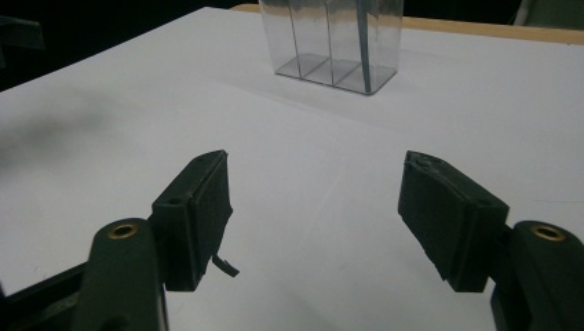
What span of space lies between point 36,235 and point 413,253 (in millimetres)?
261

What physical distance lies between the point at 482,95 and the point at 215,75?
29.0 centimetres

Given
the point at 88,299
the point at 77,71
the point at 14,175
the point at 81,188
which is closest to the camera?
the point at 88,299

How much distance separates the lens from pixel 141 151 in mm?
277

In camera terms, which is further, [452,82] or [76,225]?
[452,82]

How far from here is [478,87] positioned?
0.27 meters

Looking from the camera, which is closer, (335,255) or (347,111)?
(335,255)

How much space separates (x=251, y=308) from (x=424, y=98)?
22.3 centimetres

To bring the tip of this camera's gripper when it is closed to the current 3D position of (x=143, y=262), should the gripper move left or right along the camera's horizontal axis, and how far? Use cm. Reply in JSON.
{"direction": "left", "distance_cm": 3.8}

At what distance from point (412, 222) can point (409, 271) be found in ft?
0.26

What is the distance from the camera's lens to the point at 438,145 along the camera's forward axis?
0.22 m

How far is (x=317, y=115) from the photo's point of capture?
274 mm

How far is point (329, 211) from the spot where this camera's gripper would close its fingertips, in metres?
0.09

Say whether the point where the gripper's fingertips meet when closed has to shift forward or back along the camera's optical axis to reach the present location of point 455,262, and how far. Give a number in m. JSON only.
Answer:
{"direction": "back", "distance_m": 0.038}

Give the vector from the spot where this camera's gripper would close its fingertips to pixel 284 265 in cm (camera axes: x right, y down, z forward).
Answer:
(-1.3, 5.1, 5.9)

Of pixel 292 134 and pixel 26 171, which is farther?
pixel 26 171

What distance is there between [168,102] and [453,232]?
0.33m

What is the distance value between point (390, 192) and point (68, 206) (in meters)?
0.25

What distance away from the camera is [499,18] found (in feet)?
4.76

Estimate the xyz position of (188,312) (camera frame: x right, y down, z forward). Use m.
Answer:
(-0.056, 0.079, 0.161)

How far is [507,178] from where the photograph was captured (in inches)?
7.49

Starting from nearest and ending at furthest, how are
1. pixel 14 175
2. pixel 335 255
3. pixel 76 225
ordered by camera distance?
pixel 335 255 → pixel 76 225 → pixel 14 175

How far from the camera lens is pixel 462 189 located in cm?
7.3

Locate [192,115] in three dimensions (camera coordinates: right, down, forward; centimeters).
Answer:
(-10.3, -5.2, 31.0)

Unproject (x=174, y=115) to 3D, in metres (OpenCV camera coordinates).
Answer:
(-0.124, -0.053, 0.316)

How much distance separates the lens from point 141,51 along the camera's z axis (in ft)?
1.59

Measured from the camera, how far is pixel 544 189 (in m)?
0.18
